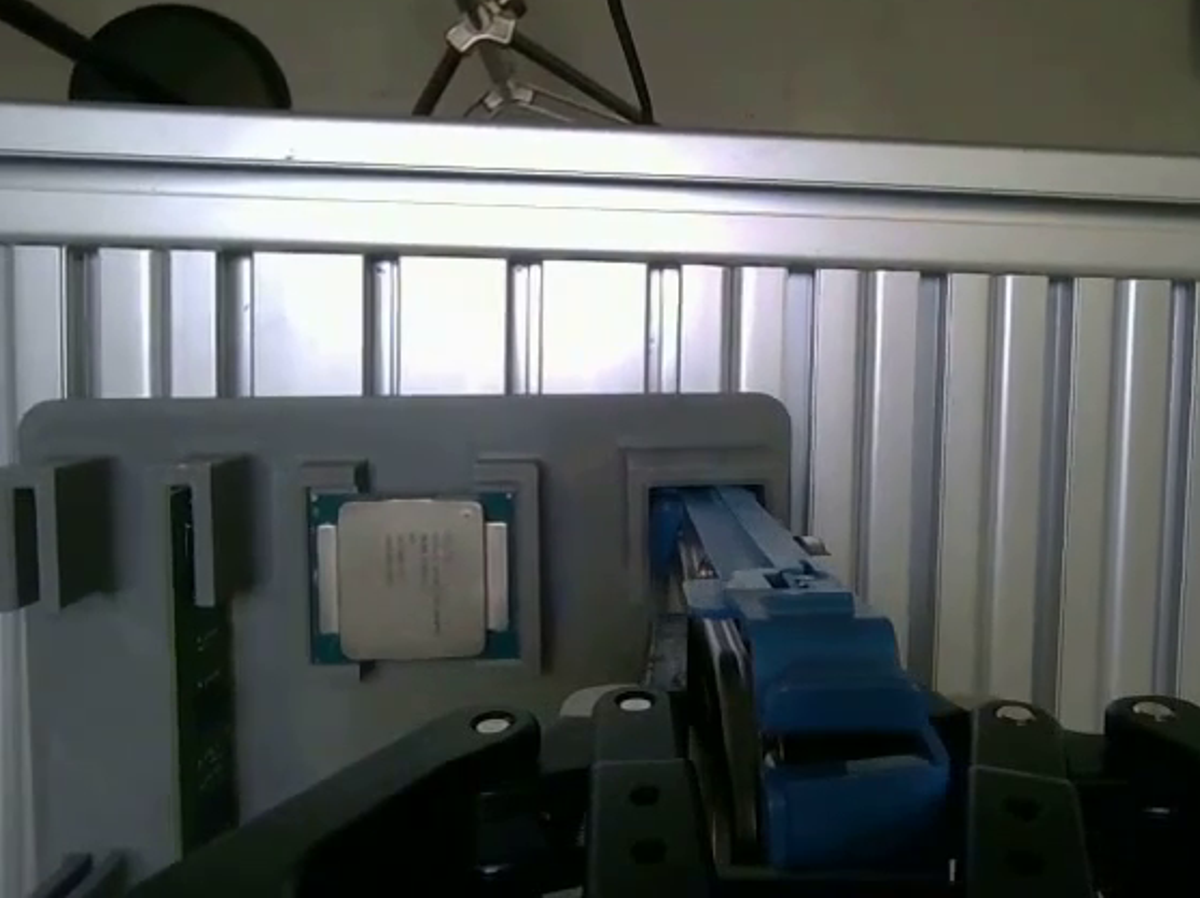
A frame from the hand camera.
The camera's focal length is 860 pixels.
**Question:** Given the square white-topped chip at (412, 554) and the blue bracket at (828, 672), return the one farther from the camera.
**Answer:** The square white-topped chip is farther.

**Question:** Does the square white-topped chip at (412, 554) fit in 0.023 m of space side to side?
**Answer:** no

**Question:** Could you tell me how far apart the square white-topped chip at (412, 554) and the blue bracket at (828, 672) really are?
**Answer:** 0.144 m or so.

